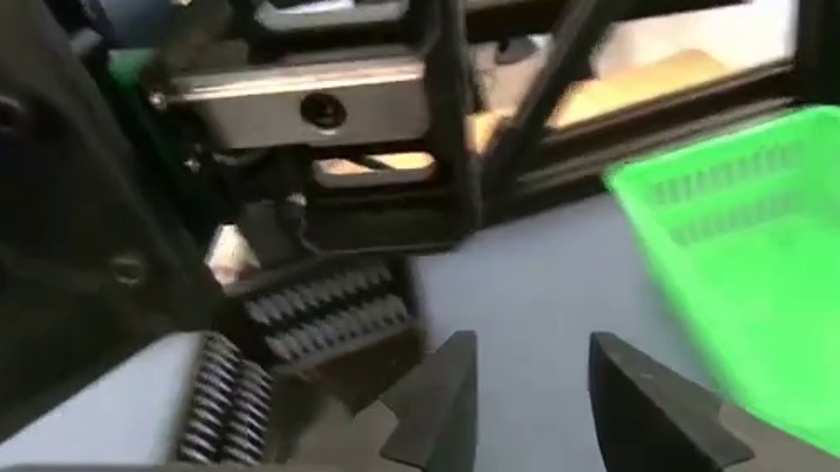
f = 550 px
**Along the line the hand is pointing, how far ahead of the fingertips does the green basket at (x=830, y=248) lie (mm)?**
approx. 140 millimetres

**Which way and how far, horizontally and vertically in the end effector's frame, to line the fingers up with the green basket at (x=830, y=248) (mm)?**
150 millimetres to the right / 21 millimetres down

